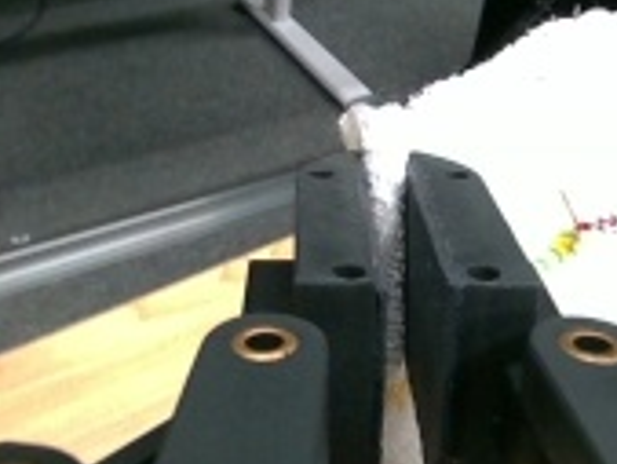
**Which one is more in the foreground, the surface at (250, 56) or the surface at (220, 257)?
(A) the surface at (220, 257)
(B) the surface at (250, 56)**
A

**Depth-wise, which is further back, the surface at (319, 122) or the surface at (63, 345)?
(A) the surface at (63, 345)
(B) the surface at (319, 122)**
B

**Now determine: the surface at (16, 147) or the surface at (107, 352), which is farther from the camera?
(A) the surface at (16, 147)
(B) the surface at (107, 352)**
A

**Measure the surface at (16, 147) to the surface at (107, 352), straight line.
(A) 2.1 ft
(B) 3.7 ft**
B

**How far from the camera would you say the surface at (242, 115) is?
(A) 1.9 ft
(B) 3.1 ft
(C) 5.0 ft
(D) 8.1 ft**
C

**Any idea how far the surface at (242, 115) is from the surface at (220, 257)?
(A) 1.3 ft
(B) 2.3 ft
(C) 0.7 ft**
A

**Distance from the surface at (319, 122) to the surface at (63, 345)?
(A) 3.9 ft
(B) 2.3 ft
(C) 6.8 ft**
A

